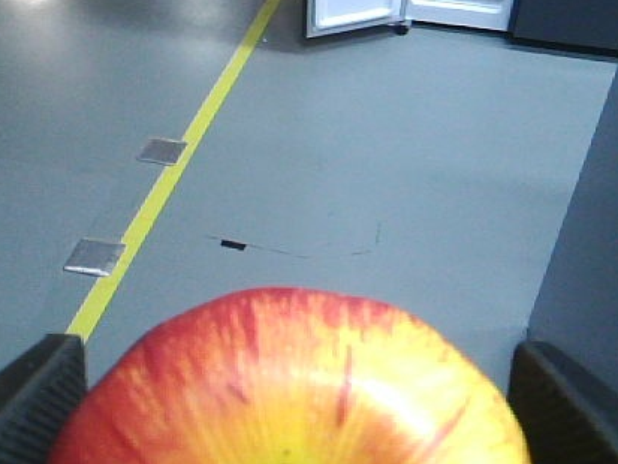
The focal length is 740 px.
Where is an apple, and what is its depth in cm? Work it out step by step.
Pixel: (289, 439)
Endpoints: (59, 438), (522, 438)
Apparent size = 522 - 59 = 463 px
Actual size ~ 6.0 cm
Depth = focal length * actual size / apparent size = 740 * 6.0 / 463 = 9.6 cm
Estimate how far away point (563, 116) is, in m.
2.267
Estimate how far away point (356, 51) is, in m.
2.548
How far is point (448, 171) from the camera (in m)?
2.058
